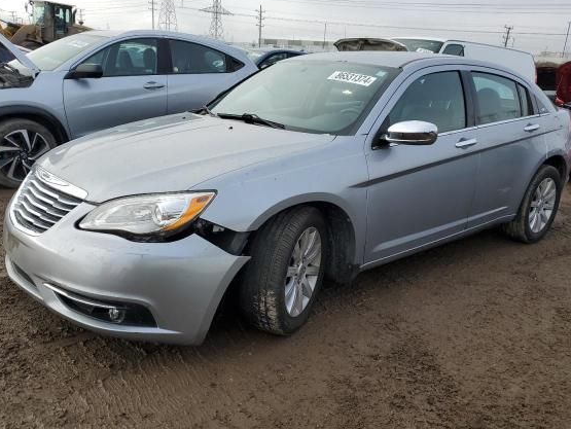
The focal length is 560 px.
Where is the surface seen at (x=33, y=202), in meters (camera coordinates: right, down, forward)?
(-1.34, -0.07, 2.94)

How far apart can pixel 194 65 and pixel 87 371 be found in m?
4.81

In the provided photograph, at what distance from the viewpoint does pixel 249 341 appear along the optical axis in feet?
10.2

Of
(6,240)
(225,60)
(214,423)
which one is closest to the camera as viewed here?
(214,423)

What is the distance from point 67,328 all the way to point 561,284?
3.50 metres

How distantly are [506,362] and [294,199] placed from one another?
148cm

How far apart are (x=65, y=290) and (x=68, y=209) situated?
0.40 m

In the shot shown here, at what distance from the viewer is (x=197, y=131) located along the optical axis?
138 inches

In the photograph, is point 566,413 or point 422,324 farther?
point 422,324

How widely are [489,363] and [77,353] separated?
7.19ft

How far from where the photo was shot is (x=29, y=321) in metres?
3.12

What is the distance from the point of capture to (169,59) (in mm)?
6555

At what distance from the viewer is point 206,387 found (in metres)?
2.68

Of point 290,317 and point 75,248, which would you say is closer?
point 75,248

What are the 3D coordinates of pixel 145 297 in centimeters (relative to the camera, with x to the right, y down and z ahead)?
(-64, 38, 253)

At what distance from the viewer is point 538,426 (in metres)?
2.58

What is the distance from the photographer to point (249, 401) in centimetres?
261

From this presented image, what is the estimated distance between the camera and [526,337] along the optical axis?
340cm

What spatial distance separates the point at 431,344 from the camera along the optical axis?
10.7 feet

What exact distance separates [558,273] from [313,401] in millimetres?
2794

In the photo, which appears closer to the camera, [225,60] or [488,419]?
[488,419]

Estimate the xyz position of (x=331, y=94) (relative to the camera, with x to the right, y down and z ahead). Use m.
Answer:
(0.31, -0.81, 3.77)

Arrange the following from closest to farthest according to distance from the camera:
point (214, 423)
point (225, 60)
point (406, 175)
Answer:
point (214, 423)
point (406, 175)
point (225, 60)
